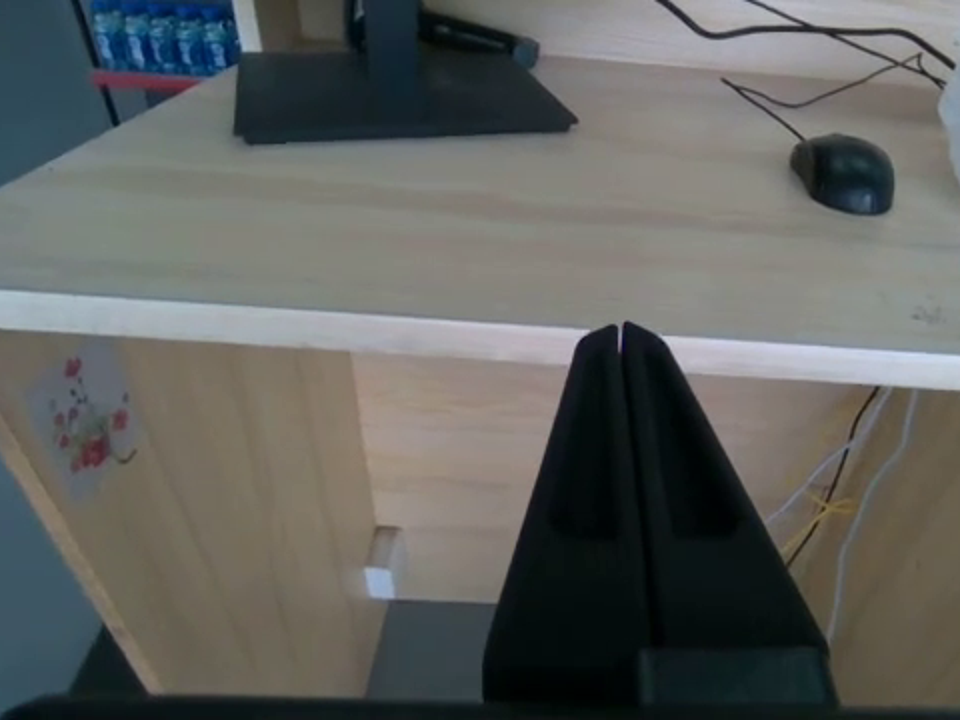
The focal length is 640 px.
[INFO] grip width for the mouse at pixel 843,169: 5.8 centimetres
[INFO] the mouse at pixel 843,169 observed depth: 39.4 centimetres
